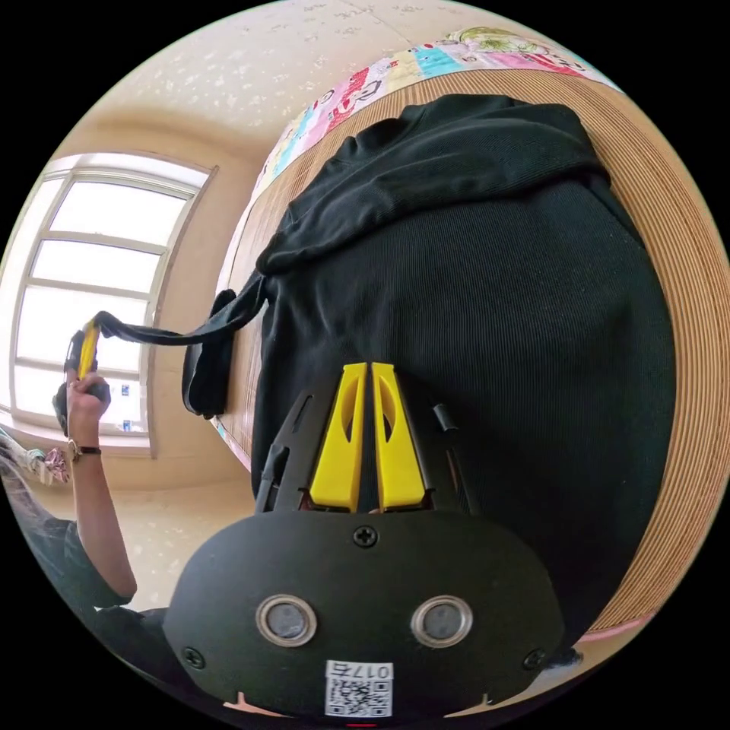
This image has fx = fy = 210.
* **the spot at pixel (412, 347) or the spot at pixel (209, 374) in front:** The spot at pixel (412, 347)
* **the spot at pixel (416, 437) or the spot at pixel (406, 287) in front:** The spot at pixel (416, 437)
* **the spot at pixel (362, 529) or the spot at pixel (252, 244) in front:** The spot at pixel (362, 529)
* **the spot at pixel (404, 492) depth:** 6cm
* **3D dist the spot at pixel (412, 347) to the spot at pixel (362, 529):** 10cm
